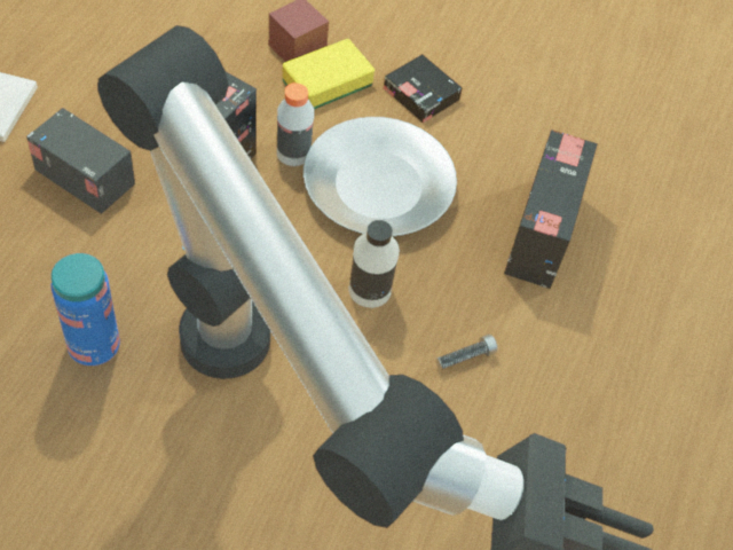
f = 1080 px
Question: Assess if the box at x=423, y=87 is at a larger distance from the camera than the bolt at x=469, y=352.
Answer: Yes

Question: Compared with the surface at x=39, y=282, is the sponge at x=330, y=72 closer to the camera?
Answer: No

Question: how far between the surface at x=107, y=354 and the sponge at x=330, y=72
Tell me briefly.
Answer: Around 1.7 feet, point to point.

